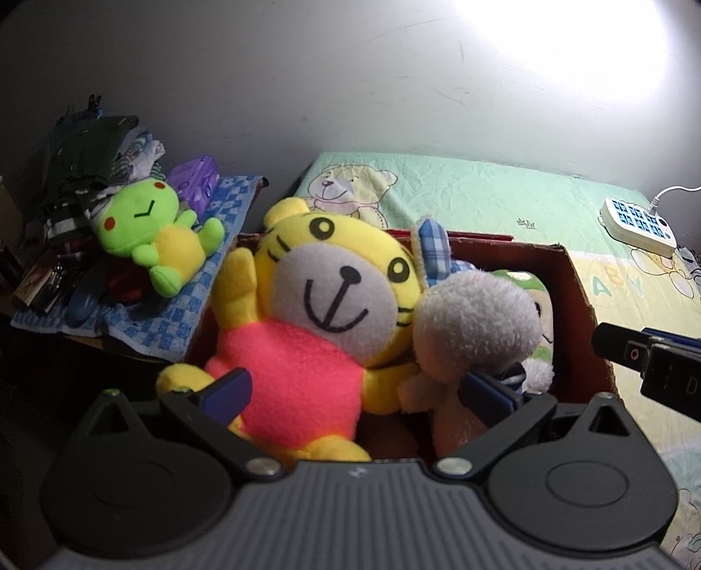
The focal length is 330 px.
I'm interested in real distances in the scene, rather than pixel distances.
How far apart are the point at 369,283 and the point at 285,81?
0.54m

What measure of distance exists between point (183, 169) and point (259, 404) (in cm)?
55.3

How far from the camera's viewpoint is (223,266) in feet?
0.55

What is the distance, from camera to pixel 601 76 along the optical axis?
387 mm

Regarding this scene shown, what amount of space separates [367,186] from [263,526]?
21.02 inches

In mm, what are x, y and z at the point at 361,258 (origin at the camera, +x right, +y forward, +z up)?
(0, 187, 19)

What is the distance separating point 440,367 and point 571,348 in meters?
0.14

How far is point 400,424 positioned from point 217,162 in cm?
70.4

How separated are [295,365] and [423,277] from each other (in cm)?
9.9

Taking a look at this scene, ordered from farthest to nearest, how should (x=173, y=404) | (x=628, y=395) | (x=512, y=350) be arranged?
1. (x=628, y=395)
2. (x=512, y=350)
3. (x=173, y=404)

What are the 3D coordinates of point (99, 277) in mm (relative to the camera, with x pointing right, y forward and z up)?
(-425, 402, 23)

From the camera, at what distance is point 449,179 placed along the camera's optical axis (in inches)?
21.43

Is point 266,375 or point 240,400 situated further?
point 266,375

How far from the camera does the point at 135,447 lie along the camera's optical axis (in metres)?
0.05

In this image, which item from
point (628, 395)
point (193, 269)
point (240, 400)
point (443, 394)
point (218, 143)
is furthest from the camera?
point (218, 143)

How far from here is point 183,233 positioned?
0.40m

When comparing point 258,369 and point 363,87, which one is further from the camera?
point 363,87

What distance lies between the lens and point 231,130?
1.984 feet

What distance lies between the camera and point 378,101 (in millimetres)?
536

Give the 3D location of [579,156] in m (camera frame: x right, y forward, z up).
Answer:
(0.461, 0.531, 0.286)

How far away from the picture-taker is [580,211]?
19.06 inches

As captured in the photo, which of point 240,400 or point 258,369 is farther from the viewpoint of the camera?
point 258,369

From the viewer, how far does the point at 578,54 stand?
0.37 m
